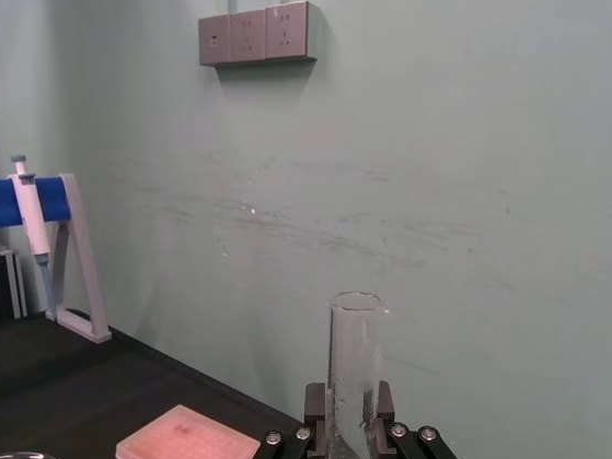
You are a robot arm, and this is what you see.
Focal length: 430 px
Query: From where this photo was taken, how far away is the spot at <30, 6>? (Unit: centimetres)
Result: 131.3
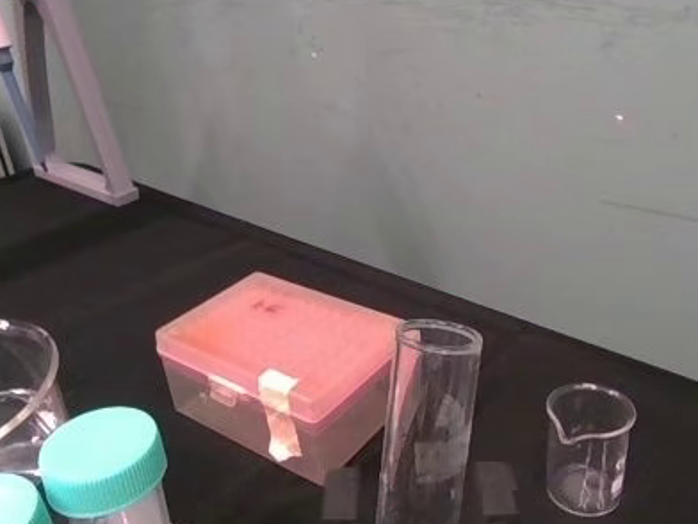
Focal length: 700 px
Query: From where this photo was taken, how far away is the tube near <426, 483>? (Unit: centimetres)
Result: 14.8
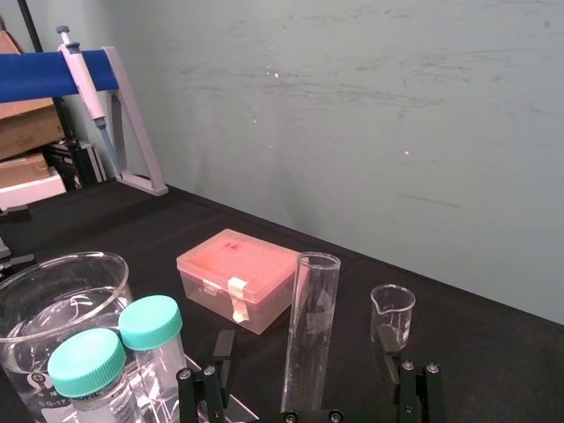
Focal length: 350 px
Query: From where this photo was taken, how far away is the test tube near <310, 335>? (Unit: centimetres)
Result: 15.1
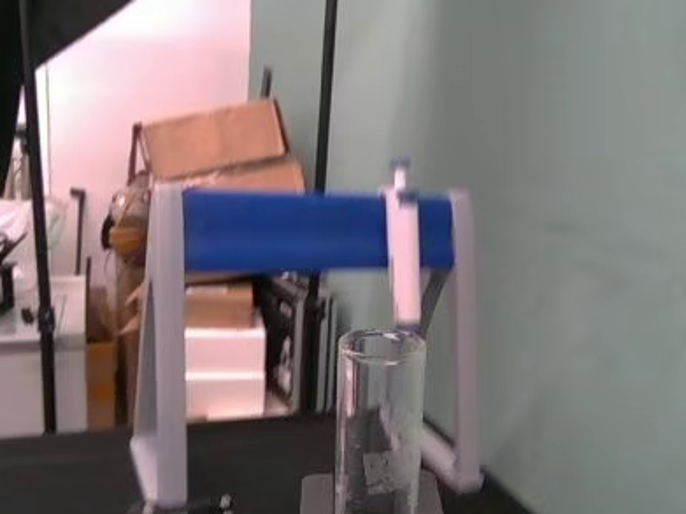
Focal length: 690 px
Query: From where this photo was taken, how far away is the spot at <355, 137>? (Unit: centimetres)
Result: 169.4
